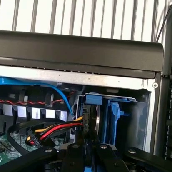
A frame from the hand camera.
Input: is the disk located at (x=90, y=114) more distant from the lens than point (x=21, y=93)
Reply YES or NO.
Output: NO
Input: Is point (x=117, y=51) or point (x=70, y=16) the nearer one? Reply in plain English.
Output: Between point (x=70, y=16) and point (x=117, y=51), the nearer to the camera turns out to be point (x=117, y=51).
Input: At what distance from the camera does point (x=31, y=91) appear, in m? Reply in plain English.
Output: In this image, the depth of point (x=31, y=91) is roughly 0.220 meters.
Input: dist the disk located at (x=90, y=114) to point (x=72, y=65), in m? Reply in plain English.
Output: The distance of the disk located at (x=90, y=114) from point (x=72, y=65) is about 0.056 meters.
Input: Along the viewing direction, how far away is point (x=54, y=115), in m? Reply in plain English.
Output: In camera coordinates, point (x=54, y=115) has a depth of 0.226 meters.
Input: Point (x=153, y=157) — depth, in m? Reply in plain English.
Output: The camera sees point (x=153, y=157) at a depth of 0.098 meters.
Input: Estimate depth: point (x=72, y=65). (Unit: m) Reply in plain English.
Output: In camera coordinates, point (x=72, y=65) has a depth of 0.155 meters.
